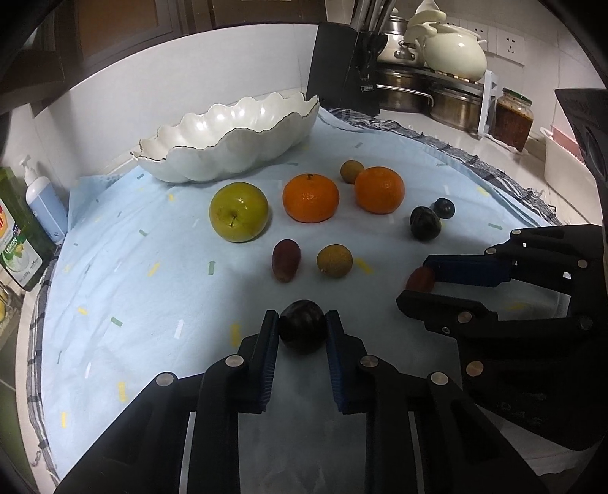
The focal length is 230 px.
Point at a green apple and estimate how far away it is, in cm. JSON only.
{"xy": [238, 212], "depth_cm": 16.3}
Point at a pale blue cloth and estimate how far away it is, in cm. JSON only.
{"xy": [152, 304], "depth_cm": 15.0}
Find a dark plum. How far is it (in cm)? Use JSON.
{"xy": [303, 331], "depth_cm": 11.0}
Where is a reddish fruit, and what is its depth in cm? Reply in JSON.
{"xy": [420, 279], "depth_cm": 12.8}
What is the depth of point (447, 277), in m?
0.126
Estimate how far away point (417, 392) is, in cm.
6.1
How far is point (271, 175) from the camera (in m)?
0.252
